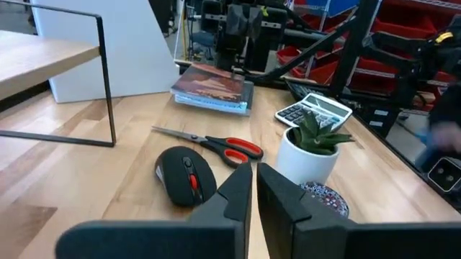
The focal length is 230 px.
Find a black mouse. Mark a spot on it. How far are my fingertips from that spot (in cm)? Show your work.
Where the fingertips would meet: pixel (254, 172), depth ≈ 11.0 cm
Black mouse: pixel (183, 172), depth ≈ 27.5 cm
Ahead = object depth - fingertip depth = 27.5 - 11.0 = 16.5 cm
Right of the fingertips ≈ -6.8 cm
Down from the fingertips ≈ 2.9 cm
Total distance = √(ahead² + right² + down²) = √(16.5² + (-6.8)² + 2.9²) = 18.1 cm
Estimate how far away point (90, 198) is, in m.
0.262
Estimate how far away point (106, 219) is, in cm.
24.3
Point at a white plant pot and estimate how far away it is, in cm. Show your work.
Position in the image: (305, 166)
Opposite edges: (279, 149), (331, 172)
Size in the image = √((331 - 279)² + (172 - 149)²) = 57 px
True size ≈ 7.1 cm
Distance from the camera = focal length × true size / size in the image = 230 × 7.1 / 57 = 28.6 cm
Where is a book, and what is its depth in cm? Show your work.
Position in the image: (210, 88)
Opposite edges: (178, 81), (252, 95)
Size in the image = √((252 - 178)² + (95 - 81)²) = 75 px
True size ≈ 17.9 cm
Distance from the camera = focal length × true size / size in the image = 230 × 17.9 / 75 = 54.9 cm
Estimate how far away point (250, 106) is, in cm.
52.5
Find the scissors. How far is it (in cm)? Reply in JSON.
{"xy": [234, 147], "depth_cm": 38.2}
